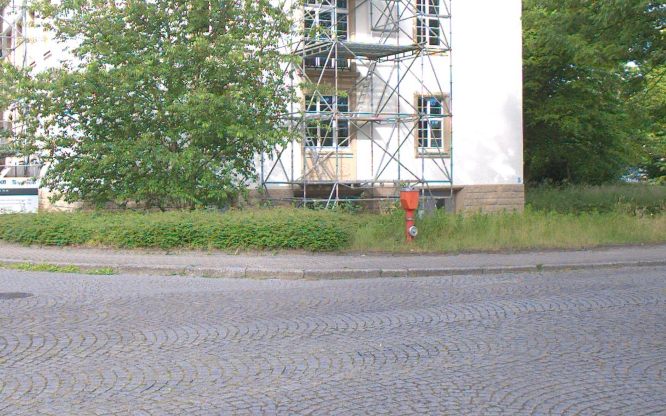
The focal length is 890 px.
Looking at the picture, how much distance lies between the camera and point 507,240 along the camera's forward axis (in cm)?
1768

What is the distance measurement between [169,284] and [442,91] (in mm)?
20499

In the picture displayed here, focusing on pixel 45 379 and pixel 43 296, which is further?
pixel 43 296

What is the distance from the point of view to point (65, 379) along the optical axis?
268 inches

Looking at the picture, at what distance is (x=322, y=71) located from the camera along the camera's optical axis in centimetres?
2973

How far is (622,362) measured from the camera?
24.2 ft

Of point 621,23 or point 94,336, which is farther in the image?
point 621,23

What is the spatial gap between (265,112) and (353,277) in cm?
1055

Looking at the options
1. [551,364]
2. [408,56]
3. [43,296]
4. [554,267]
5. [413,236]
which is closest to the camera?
[551,364]

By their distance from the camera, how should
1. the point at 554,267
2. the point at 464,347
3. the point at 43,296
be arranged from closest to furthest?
1. the point at 464,347
2. the point at 43,296
3. the point at 554,267

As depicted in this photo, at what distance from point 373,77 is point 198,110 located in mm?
11716

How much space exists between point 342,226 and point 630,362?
1024cm

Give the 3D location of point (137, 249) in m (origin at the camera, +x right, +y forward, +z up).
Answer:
(-3.99, 17.90, -0.82)

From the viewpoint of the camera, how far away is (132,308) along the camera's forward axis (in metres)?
10.2

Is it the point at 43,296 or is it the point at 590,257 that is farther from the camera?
the point at 590,257

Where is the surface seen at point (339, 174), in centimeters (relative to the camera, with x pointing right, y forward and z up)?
(21, 3024, 110)

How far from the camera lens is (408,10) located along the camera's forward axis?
31.4 meters

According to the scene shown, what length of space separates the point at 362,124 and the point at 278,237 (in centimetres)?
1405

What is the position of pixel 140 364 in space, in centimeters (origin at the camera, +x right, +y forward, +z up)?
(-161, 736, -125)

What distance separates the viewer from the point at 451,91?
32445 millimetres

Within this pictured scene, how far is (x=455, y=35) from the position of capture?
3249 cm

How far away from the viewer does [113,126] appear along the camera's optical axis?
70.3 ft

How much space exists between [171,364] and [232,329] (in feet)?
5.05
